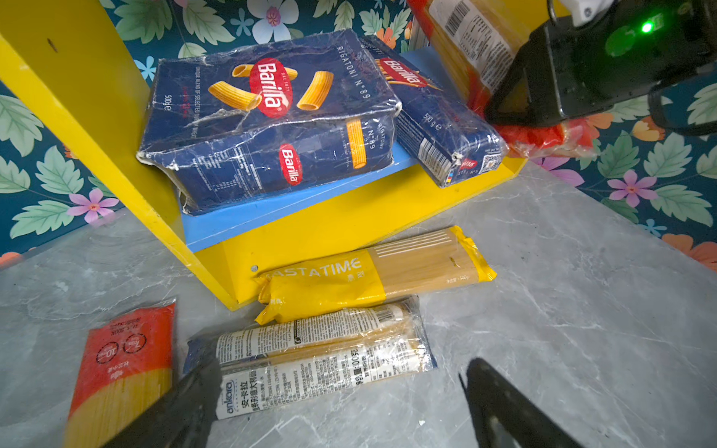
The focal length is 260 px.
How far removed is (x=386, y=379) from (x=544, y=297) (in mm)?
236

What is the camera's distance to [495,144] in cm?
23.6

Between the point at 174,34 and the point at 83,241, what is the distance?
31.7cm

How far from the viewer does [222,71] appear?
240mm

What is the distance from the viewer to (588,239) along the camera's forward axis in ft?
1.336

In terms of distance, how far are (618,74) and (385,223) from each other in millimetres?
269

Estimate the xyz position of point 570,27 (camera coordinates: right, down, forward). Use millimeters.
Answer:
(151, -131, 193)

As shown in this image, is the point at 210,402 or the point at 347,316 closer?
the point at 210,402

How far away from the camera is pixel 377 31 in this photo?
1.806 feet

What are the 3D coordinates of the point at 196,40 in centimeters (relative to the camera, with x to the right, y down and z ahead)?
(-23.7, -25.1, 36.5)

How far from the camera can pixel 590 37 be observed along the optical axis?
18.3 cm

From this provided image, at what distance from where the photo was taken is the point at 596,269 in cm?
37.8

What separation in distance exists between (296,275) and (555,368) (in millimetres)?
315

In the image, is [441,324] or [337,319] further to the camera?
[441,324]

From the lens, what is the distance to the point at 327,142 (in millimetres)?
210

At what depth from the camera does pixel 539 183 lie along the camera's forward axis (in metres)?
0.471

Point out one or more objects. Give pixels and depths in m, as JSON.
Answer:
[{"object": "white-label bag", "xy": [319, 353], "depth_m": 0.267}]

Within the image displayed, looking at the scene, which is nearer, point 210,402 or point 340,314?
point 210,402
